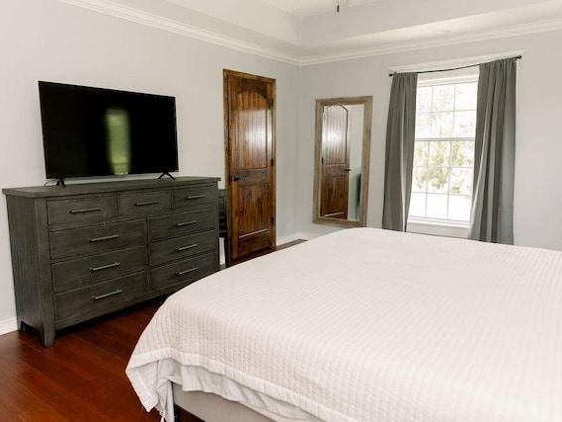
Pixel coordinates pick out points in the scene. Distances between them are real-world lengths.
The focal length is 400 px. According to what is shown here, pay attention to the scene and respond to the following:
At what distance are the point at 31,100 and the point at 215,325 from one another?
2.44m

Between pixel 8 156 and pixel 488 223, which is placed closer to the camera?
pixel 8 156

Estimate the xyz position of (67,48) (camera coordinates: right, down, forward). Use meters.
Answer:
(-1.64, -1.24, 3.08)

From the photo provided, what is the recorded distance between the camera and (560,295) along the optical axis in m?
1.70

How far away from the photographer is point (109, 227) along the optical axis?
9.68 feet

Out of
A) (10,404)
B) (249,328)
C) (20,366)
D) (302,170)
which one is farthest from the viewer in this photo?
(302,170)

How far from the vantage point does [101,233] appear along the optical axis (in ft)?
9.54

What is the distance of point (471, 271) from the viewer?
6.72 feet

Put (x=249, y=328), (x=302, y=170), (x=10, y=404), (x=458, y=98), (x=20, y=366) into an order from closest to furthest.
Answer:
(x=249, y=328) → (x=10, y=404) → (x=20, y=366) → (x=458, y=98) → (x=302, y=170)

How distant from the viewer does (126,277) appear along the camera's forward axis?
3110mm

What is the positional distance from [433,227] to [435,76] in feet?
5.58

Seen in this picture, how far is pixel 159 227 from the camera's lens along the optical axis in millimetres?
3301

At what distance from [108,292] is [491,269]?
2.56m

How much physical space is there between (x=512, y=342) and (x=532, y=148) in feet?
11.3

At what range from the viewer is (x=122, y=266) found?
3.08 metres

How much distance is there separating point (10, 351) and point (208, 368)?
188 cm

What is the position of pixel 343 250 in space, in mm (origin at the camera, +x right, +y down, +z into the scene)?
(380, 241, 2463)

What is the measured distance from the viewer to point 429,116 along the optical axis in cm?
470

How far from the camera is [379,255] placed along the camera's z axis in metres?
2.36

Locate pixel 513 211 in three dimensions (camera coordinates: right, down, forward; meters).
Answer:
(2.37, 0.00, 4.12)

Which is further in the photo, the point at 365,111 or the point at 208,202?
the point at 365,111

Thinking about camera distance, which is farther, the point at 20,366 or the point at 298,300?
the point at 20,366

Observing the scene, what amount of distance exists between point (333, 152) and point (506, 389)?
4492 millimetres
